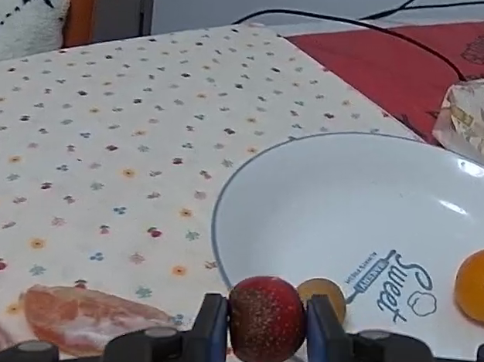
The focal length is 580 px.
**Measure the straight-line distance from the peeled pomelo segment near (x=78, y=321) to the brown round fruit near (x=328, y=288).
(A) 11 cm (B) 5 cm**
A

